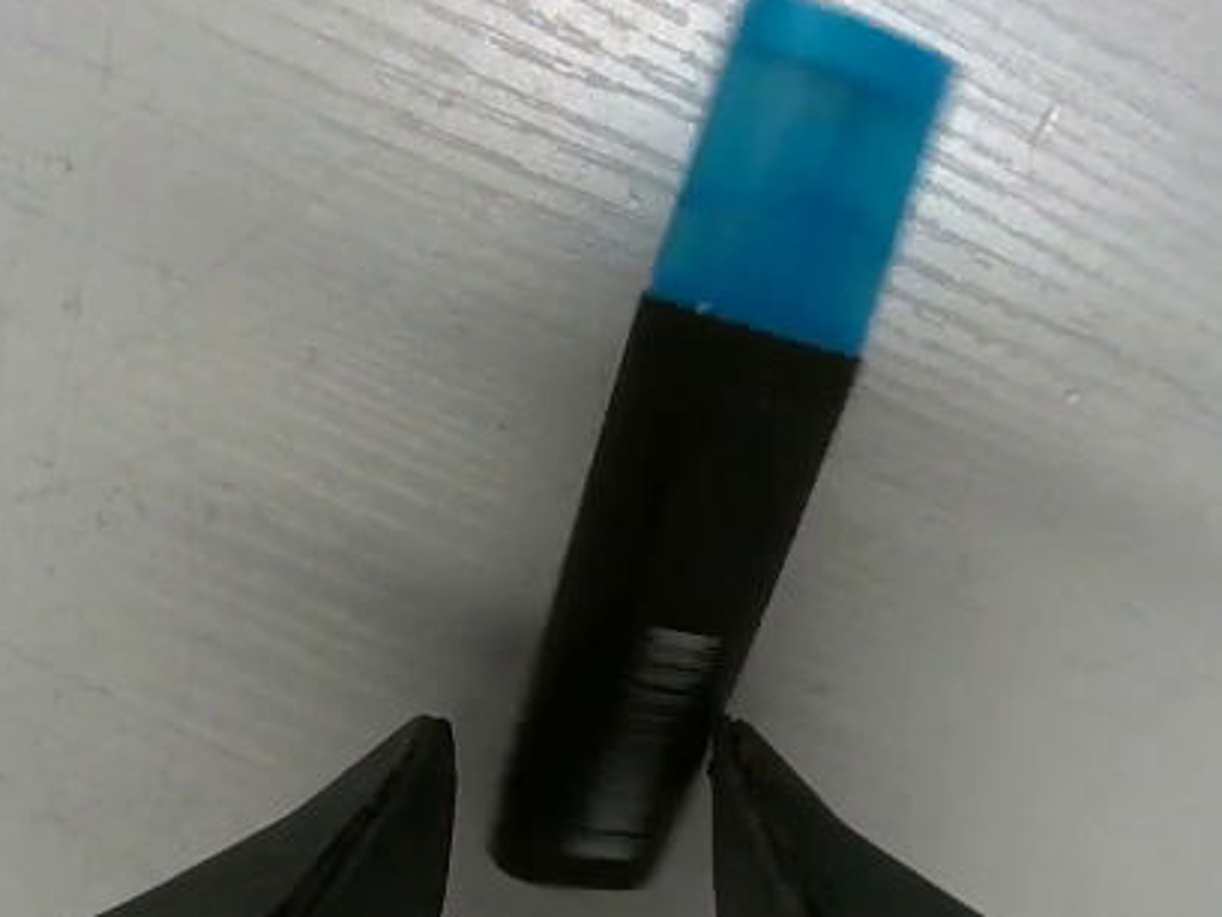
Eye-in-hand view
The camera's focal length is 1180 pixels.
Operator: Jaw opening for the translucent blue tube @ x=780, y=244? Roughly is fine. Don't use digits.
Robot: two centimetres
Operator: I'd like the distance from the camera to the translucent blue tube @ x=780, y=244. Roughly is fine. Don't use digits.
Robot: twelve centimetres
